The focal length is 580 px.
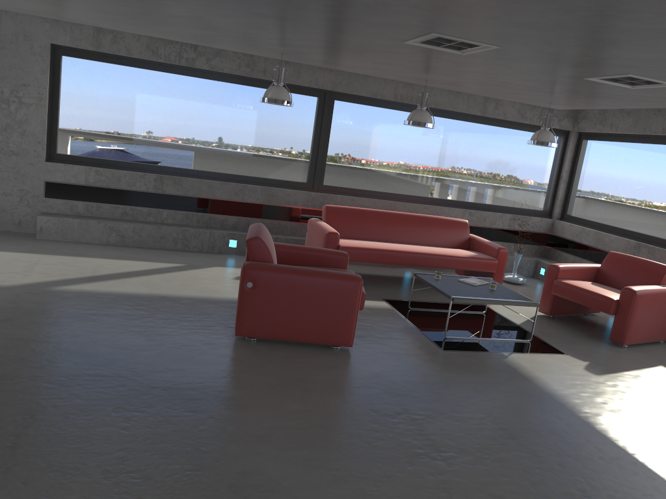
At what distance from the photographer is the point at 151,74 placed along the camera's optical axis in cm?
779

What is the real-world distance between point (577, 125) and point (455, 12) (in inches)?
268

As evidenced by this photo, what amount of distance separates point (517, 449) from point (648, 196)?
592 cm

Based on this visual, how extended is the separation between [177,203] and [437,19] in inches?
207

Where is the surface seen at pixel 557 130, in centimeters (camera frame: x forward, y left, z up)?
(955, -371, 198)

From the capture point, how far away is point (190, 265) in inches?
283

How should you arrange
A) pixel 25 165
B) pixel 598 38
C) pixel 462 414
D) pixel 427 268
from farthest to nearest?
1. pixel 427 268
2. pixel 25 165
3. pixel 462 414
4. pixel 598 38

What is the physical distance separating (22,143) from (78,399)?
16.7ft

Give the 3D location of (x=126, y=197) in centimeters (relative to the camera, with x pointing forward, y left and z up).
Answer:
(790, 283, 72)

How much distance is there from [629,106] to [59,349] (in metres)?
6.57

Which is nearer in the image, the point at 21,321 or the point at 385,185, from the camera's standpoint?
the point at 21,321

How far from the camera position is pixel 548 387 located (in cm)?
485

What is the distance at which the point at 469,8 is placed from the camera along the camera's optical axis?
11.1ft

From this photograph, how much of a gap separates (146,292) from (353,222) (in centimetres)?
313

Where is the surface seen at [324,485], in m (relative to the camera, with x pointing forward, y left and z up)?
(3.04, 0.05, -1.24)

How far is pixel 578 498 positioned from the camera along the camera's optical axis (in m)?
3.26

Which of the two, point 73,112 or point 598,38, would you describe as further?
point 73,112

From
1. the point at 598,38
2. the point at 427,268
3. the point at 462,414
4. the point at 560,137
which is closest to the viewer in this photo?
the point at 598,38

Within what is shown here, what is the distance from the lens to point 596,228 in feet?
29.6

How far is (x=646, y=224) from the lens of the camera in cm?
818

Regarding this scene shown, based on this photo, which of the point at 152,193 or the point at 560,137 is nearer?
the point at 152,193

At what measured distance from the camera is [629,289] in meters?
6.20

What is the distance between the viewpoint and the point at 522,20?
348 cm
